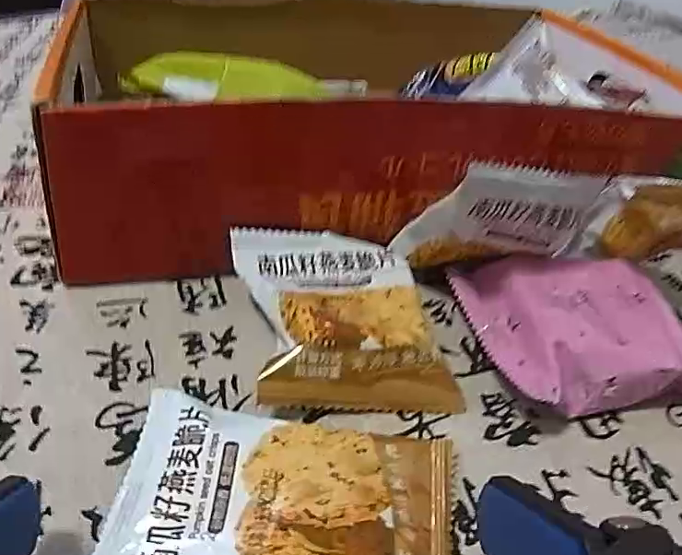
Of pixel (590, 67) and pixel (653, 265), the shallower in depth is pixel (653, 265).
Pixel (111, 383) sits 200 millimeters from the camera.
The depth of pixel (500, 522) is 127 millimeters.
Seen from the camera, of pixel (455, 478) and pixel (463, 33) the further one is pixel (463, 33).
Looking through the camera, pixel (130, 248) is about 238 millimeters away.
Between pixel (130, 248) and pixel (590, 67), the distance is 334 millimeters.
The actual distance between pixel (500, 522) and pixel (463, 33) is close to 405 millimeters.
